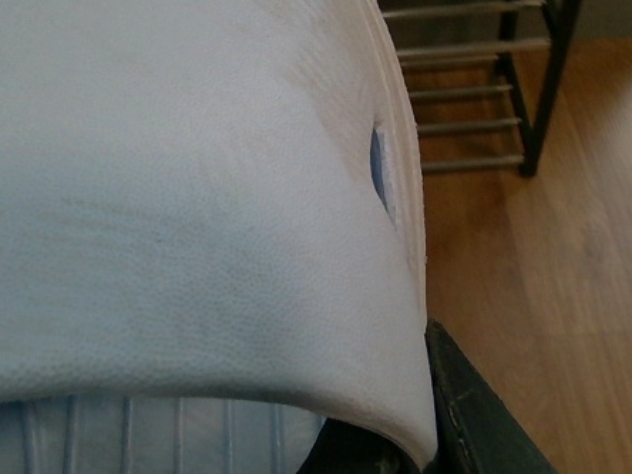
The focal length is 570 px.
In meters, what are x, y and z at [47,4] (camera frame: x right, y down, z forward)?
(-0.034, -0.029, 0.072)

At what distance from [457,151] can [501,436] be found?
0.650 m

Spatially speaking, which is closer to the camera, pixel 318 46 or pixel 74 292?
pixel 74 292

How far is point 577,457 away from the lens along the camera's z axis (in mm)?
488

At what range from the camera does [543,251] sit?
60.1 cm

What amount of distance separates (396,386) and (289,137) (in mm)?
33

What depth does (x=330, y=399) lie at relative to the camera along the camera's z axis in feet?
0.205

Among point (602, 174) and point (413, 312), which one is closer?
point (413, 312)

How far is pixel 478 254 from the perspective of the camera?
0.607 metres

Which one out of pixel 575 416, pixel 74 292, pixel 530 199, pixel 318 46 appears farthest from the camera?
pixel 530 199

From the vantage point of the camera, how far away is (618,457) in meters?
0.484

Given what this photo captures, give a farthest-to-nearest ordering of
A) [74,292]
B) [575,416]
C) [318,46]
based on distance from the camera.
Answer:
[575,416] → [318,46] → [74,292]

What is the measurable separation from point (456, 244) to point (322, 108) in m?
0.565

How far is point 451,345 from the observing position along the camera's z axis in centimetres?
8.2

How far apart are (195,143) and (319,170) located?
15 millimetres

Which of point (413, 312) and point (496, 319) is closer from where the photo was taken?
point (413, 312)

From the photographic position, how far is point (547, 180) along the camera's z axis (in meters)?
0.652

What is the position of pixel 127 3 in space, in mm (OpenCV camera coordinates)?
(-24, -30, 72)

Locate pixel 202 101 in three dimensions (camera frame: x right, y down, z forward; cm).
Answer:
(-1.3, -1.6, 6.6)

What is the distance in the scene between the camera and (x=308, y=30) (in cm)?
8.0

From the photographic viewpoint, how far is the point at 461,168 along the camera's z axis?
0.670 metres

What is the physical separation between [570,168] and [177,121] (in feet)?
2.224
